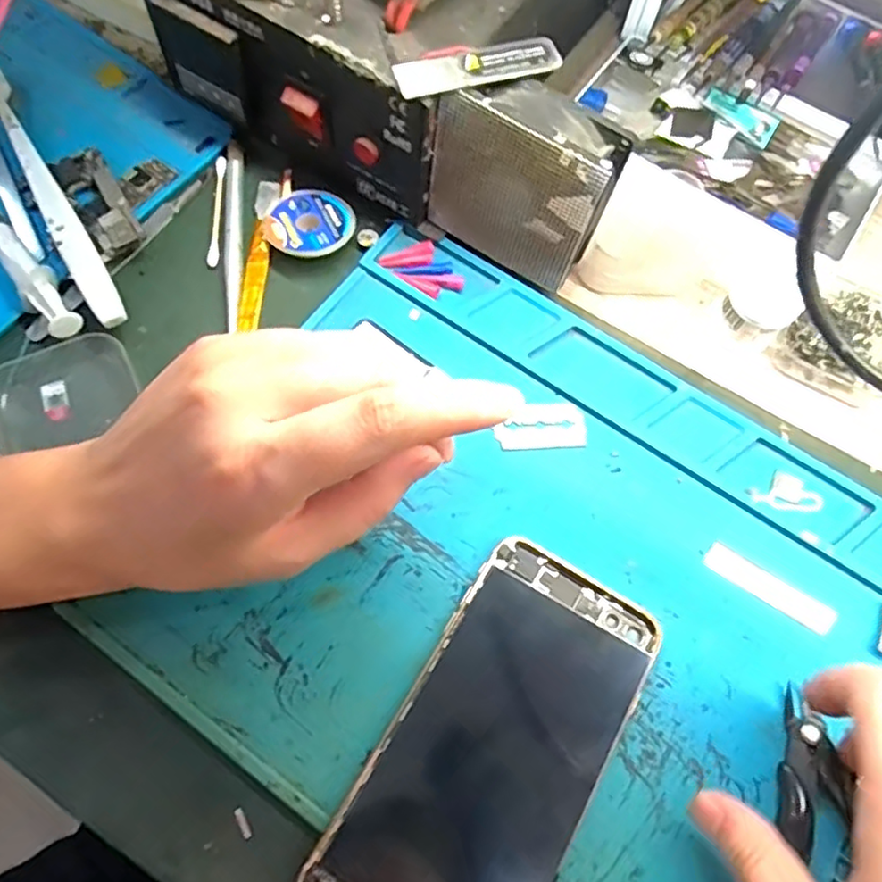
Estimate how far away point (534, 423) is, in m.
0.294
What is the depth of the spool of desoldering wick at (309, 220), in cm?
32.4
